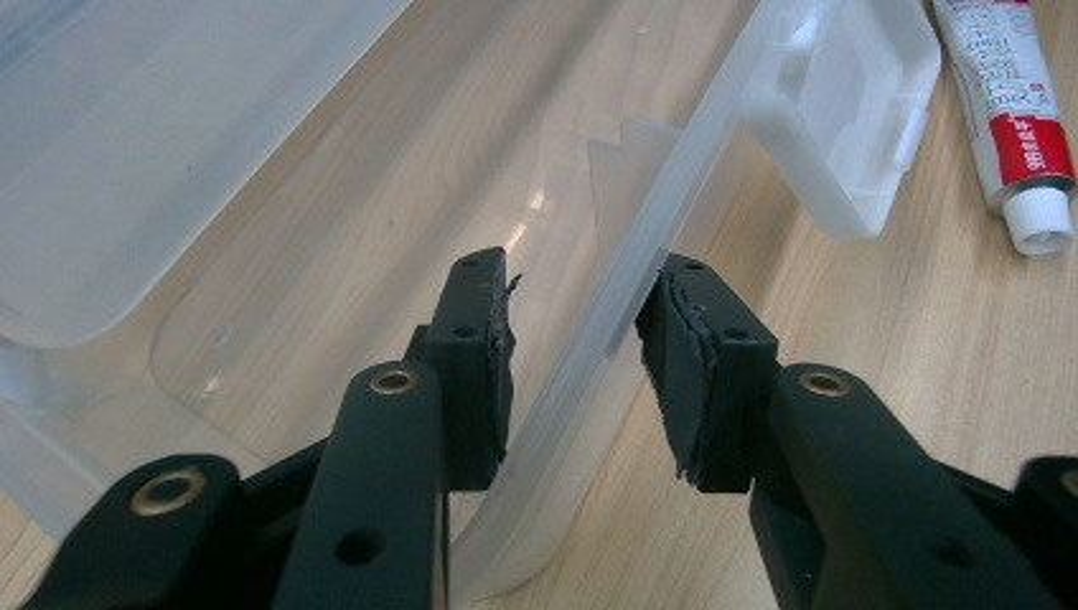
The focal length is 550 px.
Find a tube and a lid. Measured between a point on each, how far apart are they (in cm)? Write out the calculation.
Tube: pixel (990, 29), depth ≈ 20.8 cm
Lid: pixel (1036, 209), depth ≈ 16.8 cm
Difference in the image plane ≈ 7.8 cm
Depth difference = 20.8 - 16.8 = 4.0 cm
Distance = √(difference in the image plane² + depth difference²) = √(7.8² + 4.0²) = 8.8 cm
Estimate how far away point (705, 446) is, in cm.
8.2
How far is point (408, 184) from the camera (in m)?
0.23
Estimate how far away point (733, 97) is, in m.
0.10
